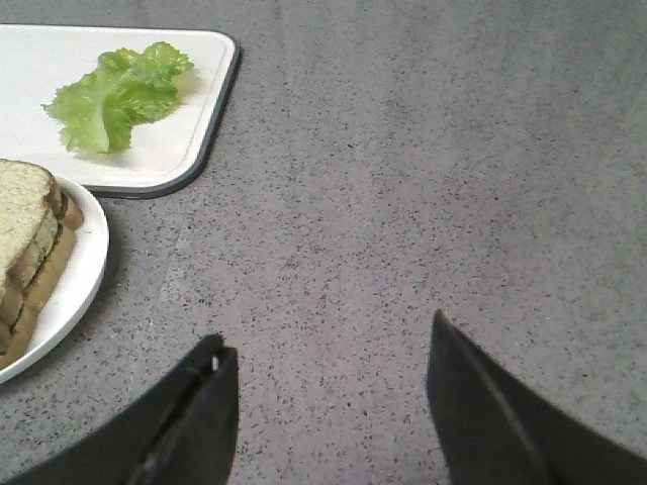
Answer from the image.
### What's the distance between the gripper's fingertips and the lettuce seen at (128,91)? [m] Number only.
0.39

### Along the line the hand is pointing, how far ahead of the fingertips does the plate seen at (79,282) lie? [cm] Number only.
20

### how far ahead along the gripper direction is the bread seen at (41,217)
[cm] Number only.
20

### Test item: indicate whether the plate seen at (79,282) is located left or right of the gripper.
left

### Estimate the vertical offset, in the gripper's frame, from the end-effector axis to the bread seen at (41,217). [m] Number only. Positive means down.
0.03

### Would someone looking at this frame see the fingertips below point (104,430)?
no

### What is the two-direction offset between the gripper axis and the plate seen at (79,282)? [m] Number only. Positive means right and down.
(-0.16, 0.08)

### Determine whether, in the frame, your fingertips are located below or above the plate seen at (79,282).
below

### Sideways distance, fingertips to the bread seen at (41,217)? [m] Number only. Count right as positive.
-0.18

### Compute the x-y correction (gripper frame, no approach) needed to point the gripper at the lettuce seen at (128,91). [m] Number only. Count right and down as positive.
(-0.17, -0.03)

